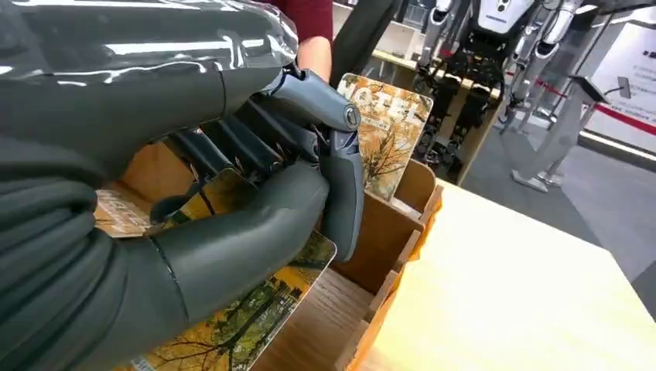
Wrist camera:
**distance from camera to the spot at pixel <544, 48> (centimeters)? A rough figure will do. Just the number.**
157

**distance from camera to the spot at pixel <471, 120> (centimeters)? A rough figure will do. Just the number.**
189

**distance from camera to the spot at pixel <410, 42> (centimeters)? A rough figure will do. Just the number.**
244

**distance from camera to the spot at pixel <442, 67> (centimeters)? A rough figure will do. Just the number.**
188

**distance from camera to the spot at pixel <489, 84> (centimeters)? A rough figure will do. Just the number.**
175

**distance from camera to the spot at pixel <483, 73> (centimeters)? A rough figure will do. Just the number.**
174

